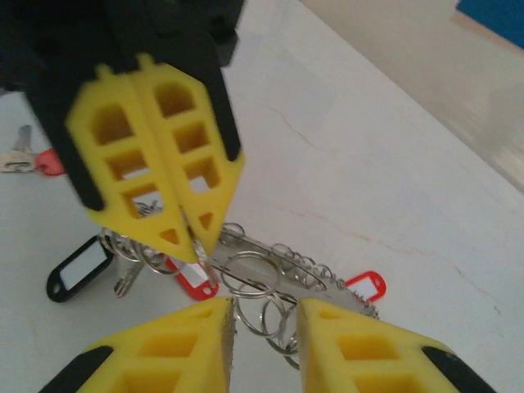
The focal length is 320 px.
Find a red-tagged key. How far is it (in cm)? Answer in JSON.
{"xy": [368, 284], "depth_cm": 25.8}
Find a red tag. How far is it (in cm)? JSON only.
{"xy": [47, 163], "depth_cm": 23.7}
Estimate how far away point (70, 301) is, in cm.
18.6
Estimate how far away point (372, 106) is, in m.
0.48
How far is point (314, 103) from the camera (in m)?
0.43
